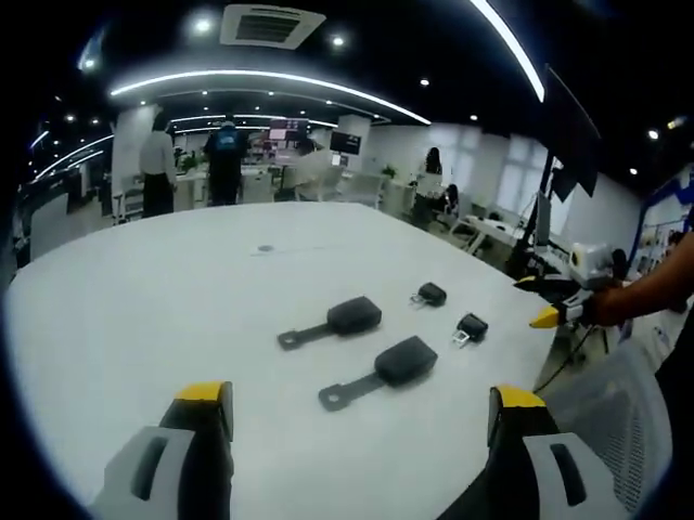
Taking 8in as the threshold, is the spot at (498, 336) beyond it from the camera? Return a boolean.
true

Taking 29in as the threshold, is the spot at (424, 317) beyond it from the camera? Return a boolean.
false

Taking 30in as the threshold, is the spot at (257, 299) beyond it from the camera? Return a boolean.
false

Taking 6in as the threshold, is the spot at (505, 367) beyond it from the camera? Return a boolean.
true

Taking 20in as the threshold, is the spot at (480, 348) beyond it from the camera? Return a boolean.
false

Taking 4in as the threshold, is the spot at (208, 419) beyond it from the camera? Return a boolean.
false

